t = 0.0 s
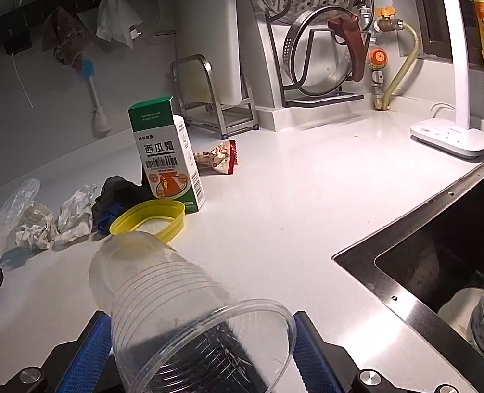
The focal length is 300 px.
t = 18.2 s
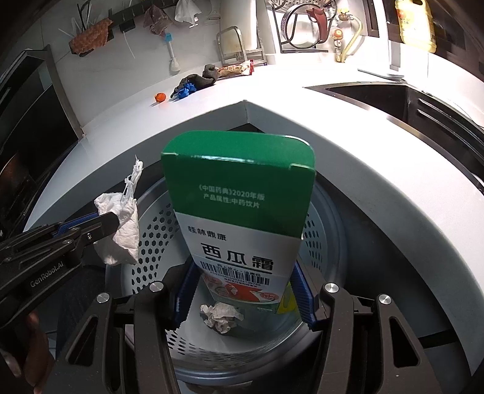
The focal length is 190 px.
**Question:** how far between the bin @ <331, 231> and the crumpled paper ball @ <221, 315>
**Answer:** Around 24.6 cm.

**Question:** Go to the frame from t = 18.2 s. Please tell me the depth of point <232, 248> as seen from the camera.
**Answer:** It's roughly 7.6 cm from the lens.

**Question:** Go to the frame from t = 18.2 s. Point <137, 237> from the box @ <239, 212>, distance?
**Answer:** That's roughly 13.1 cm.

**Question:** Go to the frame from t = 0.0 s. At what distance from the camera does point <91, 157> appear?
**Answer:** Close to 64.2 cm.

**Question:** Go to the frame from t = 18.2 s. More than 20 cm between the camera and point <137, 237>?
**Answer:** no

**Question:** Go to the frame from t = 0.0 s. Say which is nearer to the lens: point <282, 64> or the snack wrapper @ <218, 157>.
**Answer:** The snack wrapper @ <218, 157>, by the look of it.

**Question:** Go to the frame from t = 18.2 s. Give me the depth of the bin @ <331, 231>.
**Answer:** Roughly 15.1 cm.

